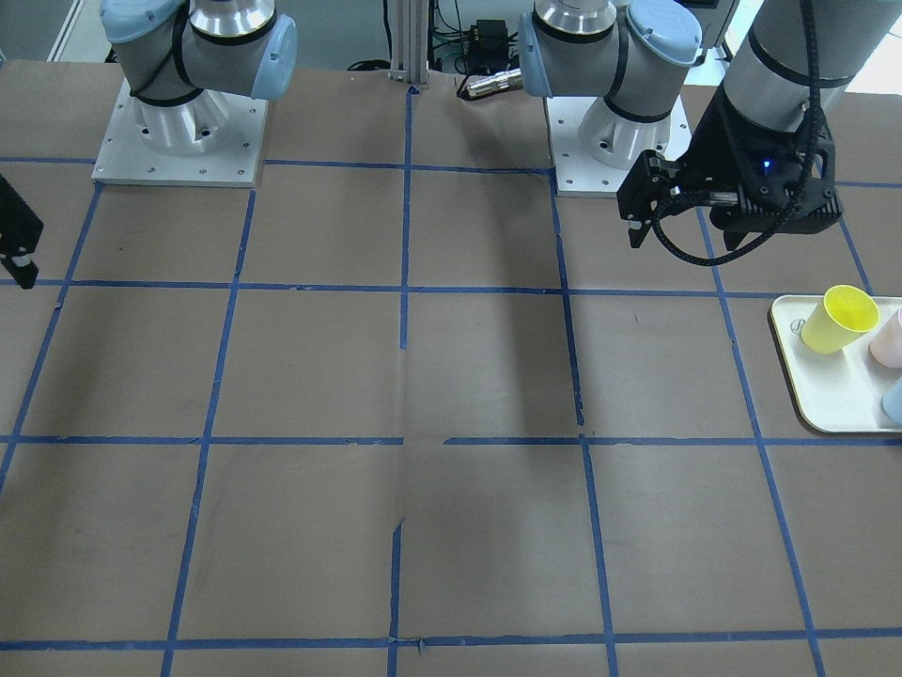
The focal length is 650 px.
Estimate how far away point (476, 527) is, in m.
0.80
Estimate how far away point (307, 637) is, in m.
0.73
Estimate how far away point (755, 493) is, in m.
0.84
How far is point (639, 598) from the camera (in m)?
0.77
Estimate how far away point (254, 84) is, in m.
0.92
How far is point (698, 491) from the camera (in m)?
0.84
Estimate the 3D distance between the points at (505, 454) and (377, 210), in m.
0.45
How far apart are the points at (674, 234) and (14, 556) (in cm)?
100.2
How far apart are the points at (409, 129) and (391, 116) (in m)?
0.04
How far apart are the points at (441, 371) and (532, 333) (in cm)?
14.5
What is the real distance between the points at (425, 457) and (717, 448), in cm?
38.7
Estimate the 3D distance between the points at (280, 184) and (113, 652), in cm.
68.9
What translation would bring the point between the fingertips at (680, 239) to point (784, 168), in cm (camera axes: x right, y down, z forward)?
1.1, -2.1, -17.2
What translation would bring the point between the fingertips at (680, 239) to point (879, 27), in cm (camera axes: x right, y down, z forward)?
3.2, -8.4, -24.0
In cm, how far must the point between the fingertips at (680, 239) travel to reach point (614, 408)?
33.1
